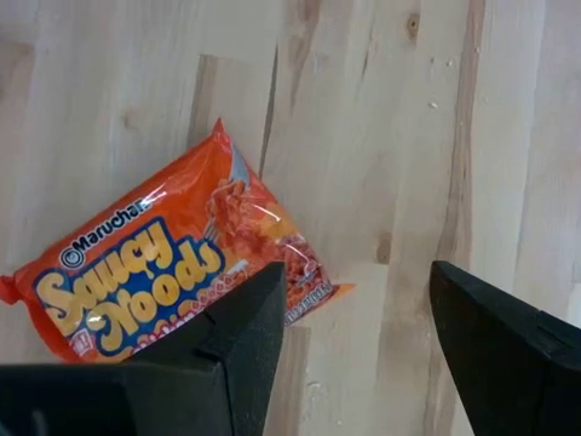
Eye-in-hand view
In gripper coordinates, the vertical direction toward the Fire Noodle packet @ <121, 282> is down.
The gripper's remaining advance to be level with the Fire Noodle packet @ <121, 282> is 0.070 metres.
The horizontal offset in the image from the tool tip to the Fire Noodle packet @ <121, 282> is 0.112 metres left.
